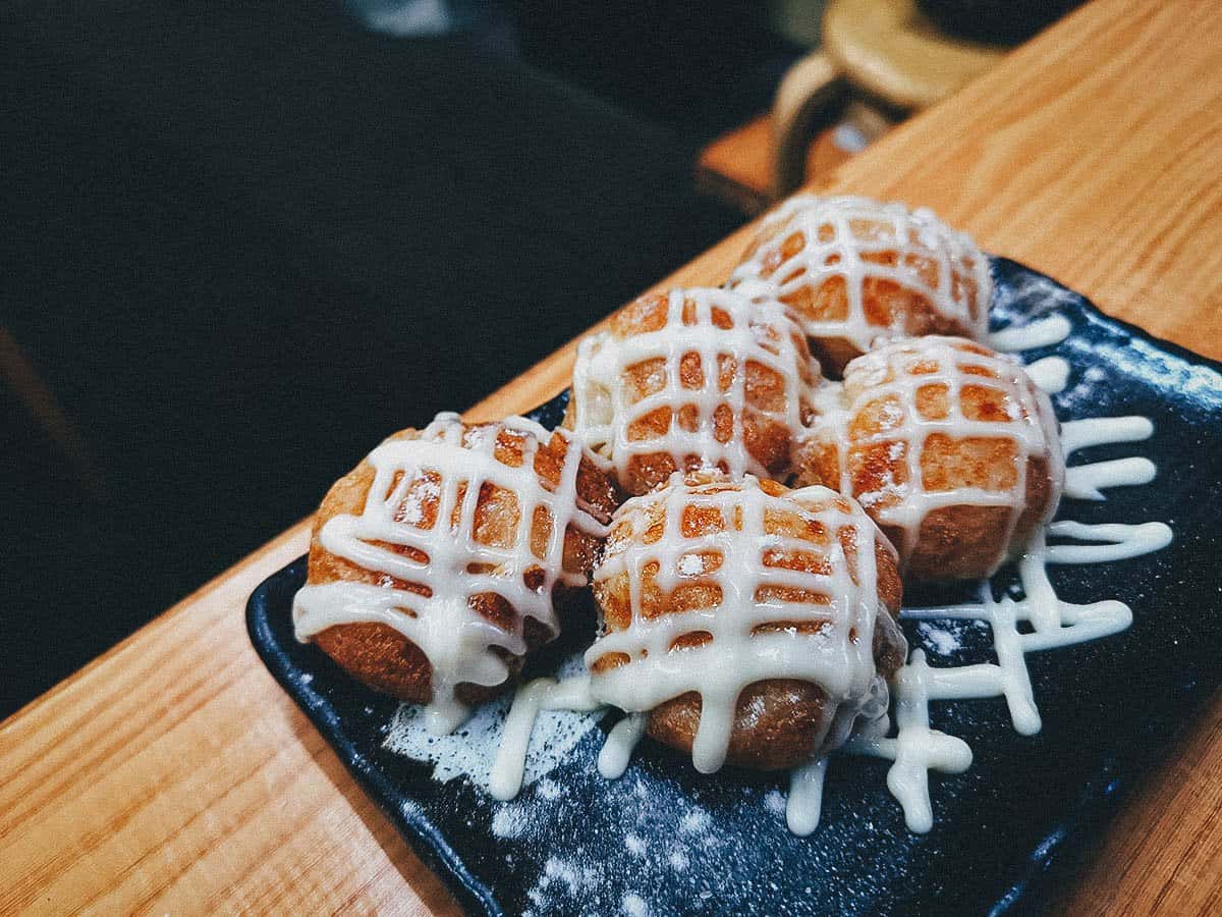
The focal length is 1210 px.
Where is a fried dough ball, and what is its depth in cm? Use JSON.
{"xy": [746, 619], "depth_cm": 16.0}
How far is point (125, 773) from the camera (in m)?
0.185
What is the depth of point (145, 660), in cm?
19.8
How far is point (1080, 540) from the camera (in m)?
0.190
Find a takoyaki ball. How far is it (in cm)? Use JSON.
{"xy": [868, 275], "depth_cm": 20.3}
